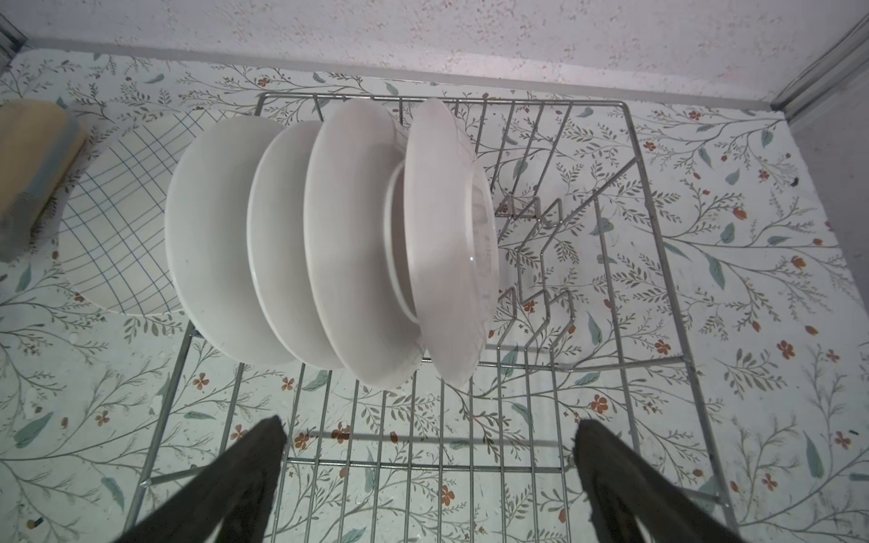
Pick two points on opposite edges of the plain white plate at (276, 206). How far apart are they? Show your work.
Actual span ≈ 13.1 cm
Opposite edges: (279, 134), (300, 359)
Span in pixels = √((300 − 279)² + (359 − 134)²) = 226 px
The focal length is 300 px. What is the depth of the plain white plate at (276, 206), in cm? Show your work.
Depth = focal length × actual span ÷ span in pixels = 300 × 13.1 ÷ 226 = 17.4 cm
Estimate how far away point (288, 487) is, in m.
0.262
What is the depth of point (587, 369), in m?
0.283
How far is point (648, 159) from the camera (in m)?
0.395
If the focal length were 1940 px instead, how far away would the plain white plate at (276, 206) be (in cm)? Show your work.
Depth = focal length × actual span ÷ span in pixels = 1940 × 13.1 ÷ 226 = 112.5 cm
